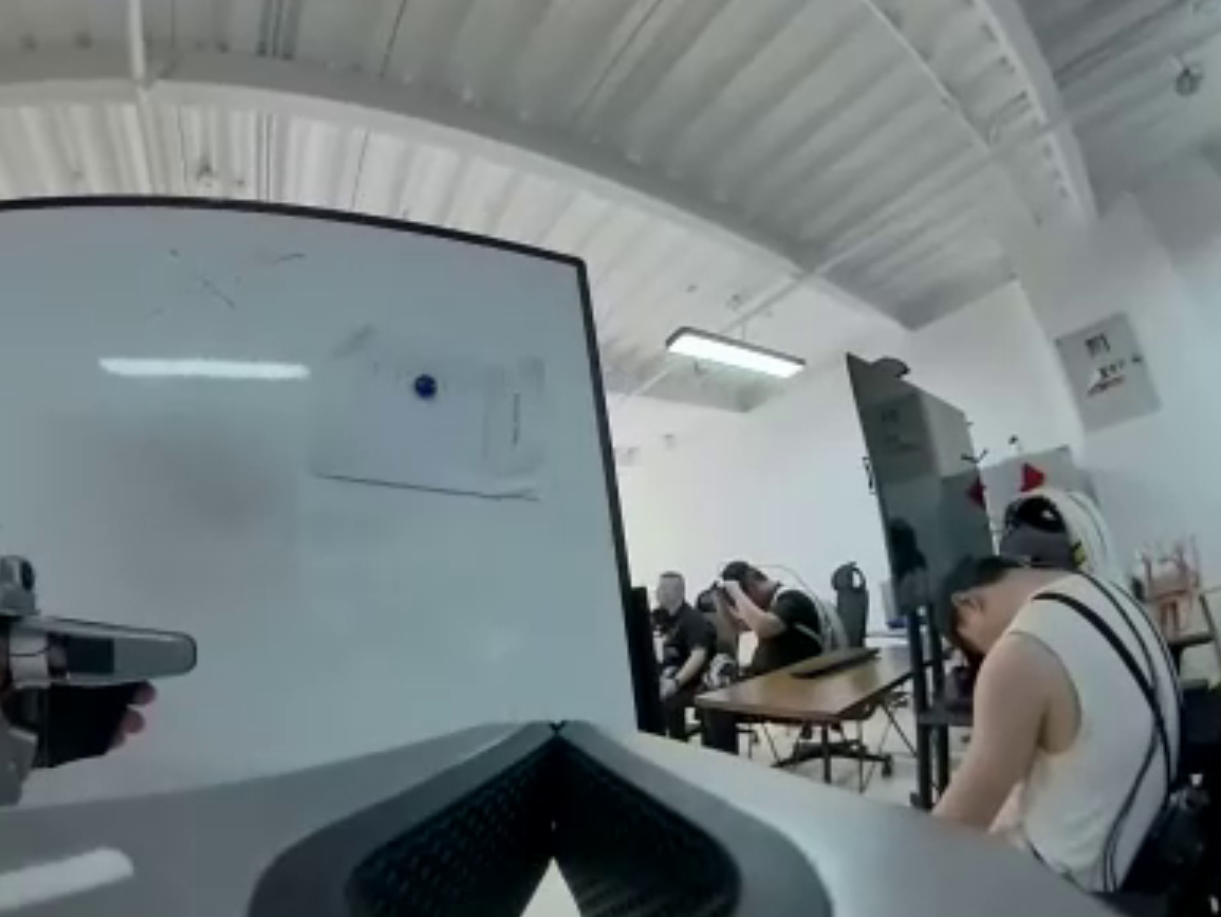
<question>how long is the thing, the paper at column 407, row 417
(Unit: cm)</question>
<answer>~30.4cm.</answer>
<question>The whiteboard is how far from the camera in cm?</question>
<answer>~48.9cm.</answer>
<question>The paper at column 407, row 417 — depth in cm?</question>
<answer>~59.5cm.</answer>
